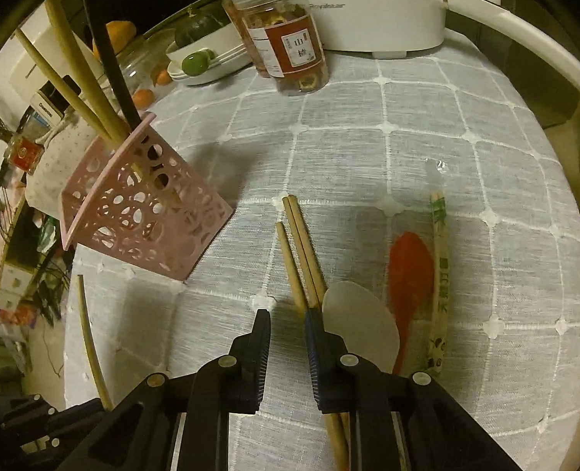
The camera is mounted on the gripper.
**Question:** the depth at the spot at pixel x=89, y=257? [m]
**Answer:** 0.222 metres

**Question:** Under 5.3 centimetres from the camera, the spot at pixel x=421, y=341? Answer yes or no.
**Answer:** no

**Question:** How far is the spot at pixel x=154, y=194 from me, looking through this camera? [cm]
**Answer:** 11.1 centimetres

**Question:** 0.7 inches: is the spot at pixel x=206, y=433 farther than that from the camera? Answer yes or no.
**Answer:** yes

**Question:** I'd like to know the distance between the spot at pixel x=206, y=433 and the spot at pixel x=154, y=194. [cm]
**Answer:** 11.3 centimetres

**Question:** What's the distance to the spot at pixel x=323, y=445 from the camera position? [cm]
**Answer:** 9.4 centimetres

